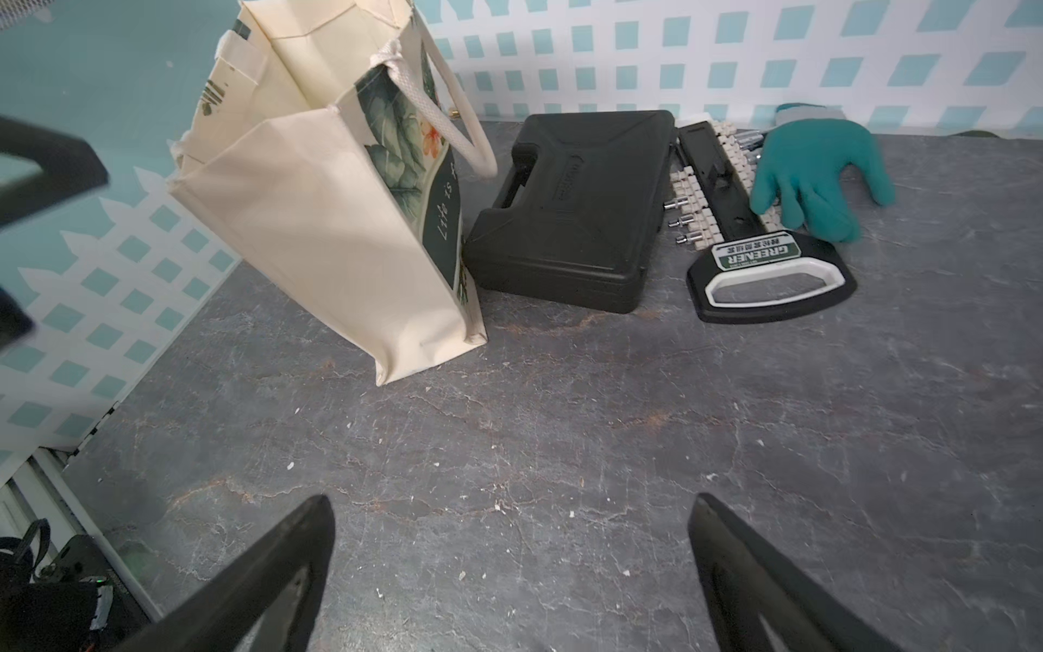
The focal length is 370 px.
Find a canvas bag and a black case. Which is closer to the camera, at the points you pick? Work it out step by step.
Canvas bag: pixel (316, 175), depth ≈ 25.2 cm
Black case: pixel (563, 238), depth ≈ 36.5 cm
Compare the depths: 25.2 < 36.5
Closer: canvas bag
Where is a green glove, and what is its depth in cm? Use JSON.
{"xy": [809, 148], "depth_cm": 38.3}
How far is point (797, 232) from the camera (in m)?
0.359
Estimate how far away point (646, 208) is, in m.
0.359
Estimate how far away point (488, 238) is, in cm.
39.2
